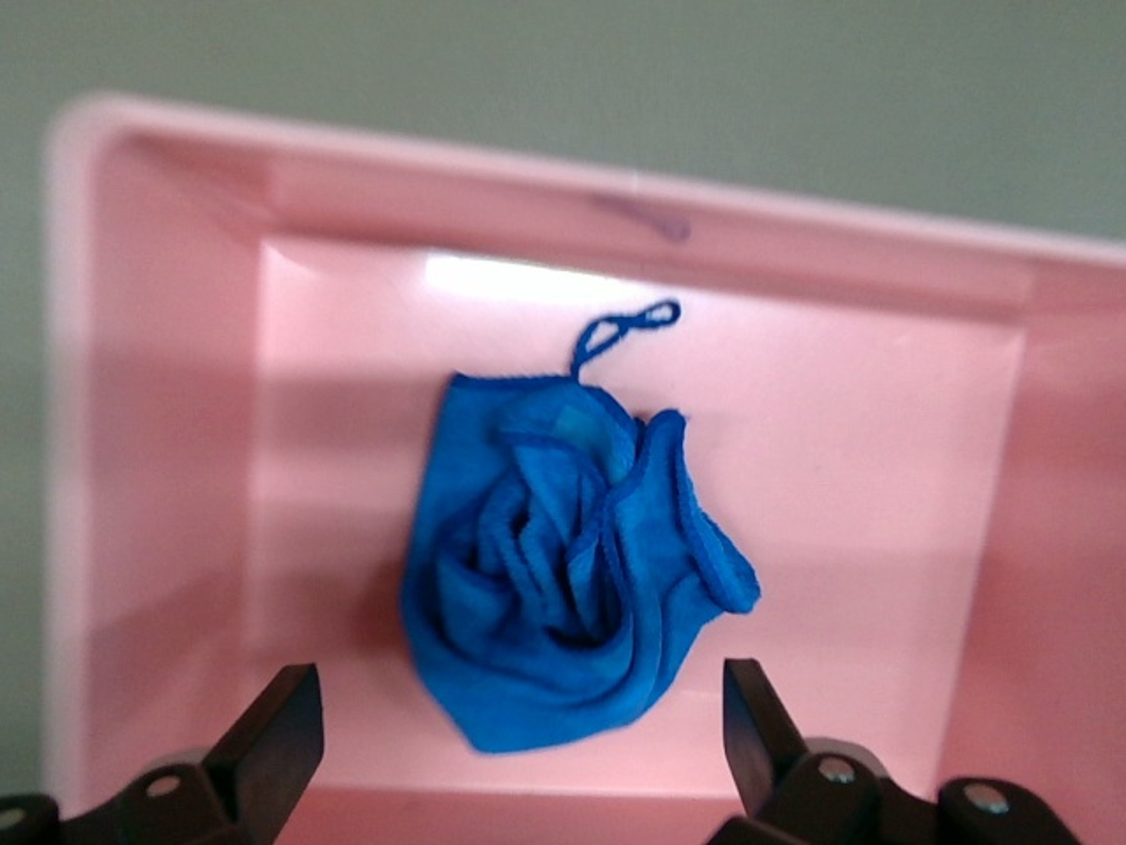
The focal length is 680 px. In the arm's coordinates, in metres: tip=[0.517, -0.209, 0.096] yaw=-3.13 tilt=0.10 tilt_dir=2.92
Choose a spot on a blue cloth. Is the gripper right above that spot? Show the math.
Blue cloth: at (569, 567)
Where the gripper would land: (512, 571)
Offset right in the picture ≈ 0.019 m
Offset up in the picture ≈ 0.003 m
Picture right, in the arm's axes = (cos(yaw), sin(yaw)) = (cos(-3.13), sin(-3.13)) = (-1.000, -0.012)
Picture up, in the arm's axes = (-sin(yaw), cos(yaw)) = (0.012, -1.000)
Move = offset right × picture right + offset up × picture up = 0.019 × (-1.000, -0.012) + 0.003 × (0.012, -1.000) = (-0.019, -0.003) m
New position = tip + move = (0.517, -0.209) + (-0.019, -0.003) = (0.498, -0.212) m
Length of the move = √((-0.019)² + (-0.003)²) = 0.019 m
Lined up (within 0.02 m)? 0.019 < 0.02, so yes
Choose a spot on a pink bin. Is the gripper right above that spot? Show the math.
Pink bin: at (898, 386)
Where the gripper would land: (512, 571)
Offset right in the picture ≈ 0.157 m
Offset up in the picture ≈ 0.058 m
Picture right, in the arm's axes = (cos(yaw), sin(yaw)) = (cos(-3.13), sin(-3.13)) = (-1.000, -0.012)
Picture up, in the arm's axes = (-sin(yaw), cos(yaw)) = (0.012, -1.000)
Move = offset right × picture right + offset up × picture up = 0.157 × (-1.000, -0.012) + 0.058 × (0.012, -1.000) = (-0.156, -0.060) m
New position = tip + move = (0.517, -0.209) + (-0.156, -0.060) = (0.361, -0.269) m
Length of the move = √((-0.156)² + (-0.060)²) = 0.167 m
Lined up (within 0.02 m)? 0.167 ≥ 0.02, so no
